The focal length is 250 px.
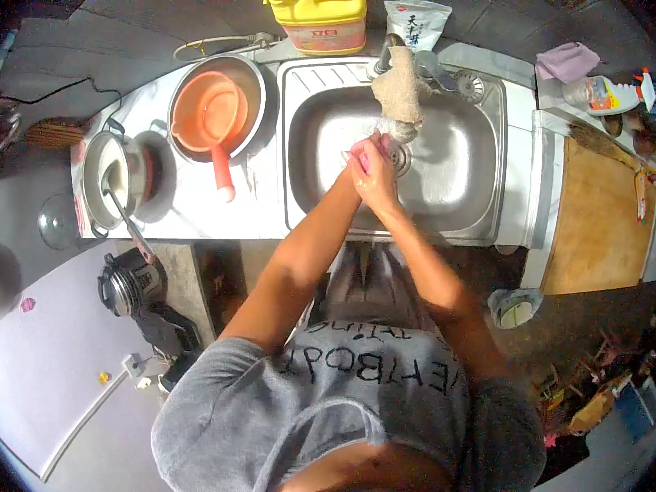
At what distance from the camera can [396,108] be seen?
25.7 cm

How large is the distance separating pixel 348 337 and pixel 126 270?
102.2 centimetres

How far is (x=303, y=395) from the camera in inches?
7.32

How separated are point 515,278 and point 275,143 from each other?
70.1 cm

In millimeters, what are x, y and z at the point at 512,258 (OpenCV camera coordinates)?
(483, 32, 535)

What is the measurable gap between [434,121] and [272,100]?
41.2 cm

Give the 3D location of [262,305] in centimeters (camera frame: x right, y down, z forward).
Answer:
(-7.6, 6.9, 28.3)

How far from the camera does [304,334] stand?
25.5 centimetres

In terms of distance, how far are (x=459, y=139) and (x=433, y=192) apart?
168 mm

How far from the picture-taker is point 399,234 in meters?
0.386

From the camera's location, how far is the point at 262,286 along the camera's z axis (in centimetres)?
31.3

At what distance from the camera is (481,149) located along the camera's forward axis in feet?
1.822

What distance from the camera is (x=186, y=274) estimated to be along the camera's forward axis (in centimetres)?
99.5

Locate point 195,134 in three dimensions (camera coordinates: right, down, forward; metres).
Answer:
(-0.324, -0.272, 0.512)

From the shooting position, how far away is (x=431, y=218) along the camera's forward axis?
65.9cm

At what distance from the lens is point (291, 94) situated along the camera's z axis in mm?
476
